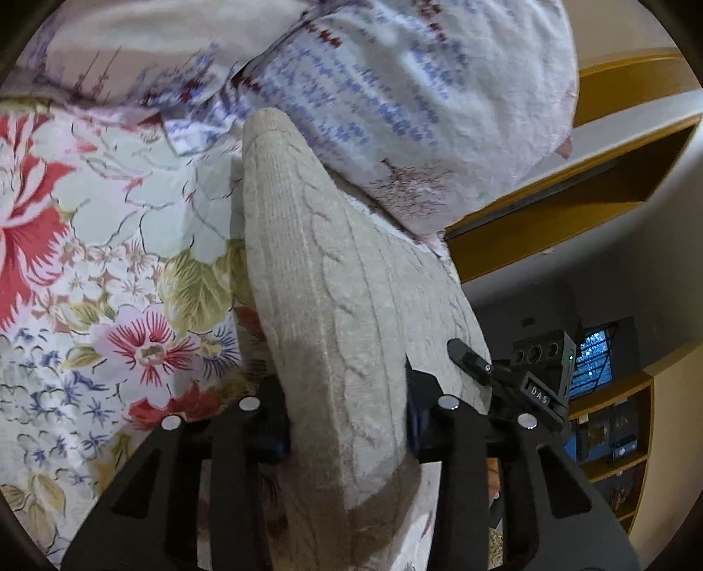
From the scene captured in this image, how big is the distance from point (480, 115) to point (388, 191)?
0.14 meters

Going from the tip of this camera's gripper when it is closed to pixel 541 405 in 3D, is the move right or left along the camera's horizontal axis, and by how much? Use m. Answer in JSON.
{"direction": "right", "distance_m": 0.152}

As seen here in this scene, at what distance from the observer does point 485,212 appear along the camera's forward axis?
0.68 meters

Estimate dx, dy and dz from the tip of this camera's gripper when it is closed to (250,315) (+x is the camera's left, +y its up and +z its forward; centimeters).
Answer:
(5.2, 2.1, 0.4)

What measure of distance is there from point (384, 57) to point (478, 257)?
1.61m

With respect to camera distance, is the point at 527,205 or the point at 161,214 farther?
the point at 527,205

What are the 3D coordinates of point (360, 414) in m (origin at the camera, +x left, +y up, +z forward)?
(-0.003, -0.038, 0.076)

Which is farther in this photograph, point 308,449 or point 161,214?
point 161,214

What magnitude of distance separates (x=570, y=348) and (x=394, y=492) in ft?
0.82

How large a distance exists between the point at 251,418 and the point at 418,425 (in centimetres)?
5.3

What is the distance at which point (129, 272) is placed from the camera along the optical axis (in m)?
0.08

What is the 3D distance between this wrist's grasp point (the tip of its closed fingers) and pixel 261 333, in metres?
0.05

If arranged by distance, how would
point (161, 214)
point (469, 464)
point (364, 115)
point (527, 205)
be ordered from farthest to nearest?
point (527, 205), point (364, 115), point (161, 214), point (469, 464)

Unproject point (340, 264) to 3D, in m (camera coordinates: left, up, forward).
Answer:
(0.003, 0.008, 0.092)

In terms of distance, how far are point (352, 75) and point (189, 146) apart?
12.5 centimetres

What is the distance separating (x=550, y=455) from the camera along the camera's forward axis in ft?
0.17

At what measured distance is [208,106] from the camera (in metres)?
0.13

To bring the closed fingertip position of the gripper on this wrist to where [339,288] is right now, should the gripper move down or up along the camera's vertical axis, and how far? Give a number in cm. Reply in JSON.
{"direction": "up", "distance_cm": 3.5}

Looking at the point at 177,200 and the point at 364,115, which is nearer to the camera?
the point at 177,200

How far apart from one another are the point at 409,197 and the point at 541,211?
60.19 inches

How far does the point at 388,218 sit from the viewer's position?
14.02 inches

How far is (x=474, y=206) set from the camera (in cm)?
34.9

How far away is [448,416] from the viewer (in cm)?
7.5

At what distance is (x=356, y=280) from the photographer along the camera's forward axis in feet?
0.30

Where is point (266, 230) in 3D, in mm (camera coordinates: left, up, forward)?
(30, 21, 94)

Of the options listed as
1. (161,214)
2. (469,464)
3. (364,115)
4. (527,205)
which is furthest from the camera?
(527,205)

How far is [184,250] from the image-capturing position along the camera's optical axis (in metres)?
0.11
